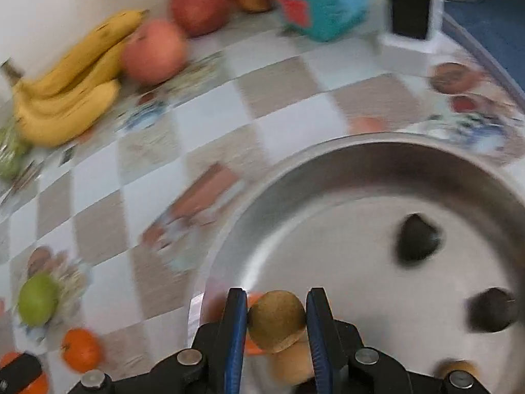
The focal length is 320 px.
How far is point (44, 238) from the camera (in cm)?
27.7
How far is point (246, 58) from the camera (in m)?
0.29
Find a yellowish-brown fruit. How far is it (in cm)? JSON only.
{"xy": [278, 314], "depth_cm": 12.0}
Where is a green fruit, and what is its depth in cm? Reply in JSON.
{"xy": [38, 296], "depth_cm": 22.3}
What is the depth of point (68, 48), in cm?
33.8
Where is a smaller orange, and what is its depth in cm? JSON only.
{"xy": [81, 354], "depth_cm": 19.2}
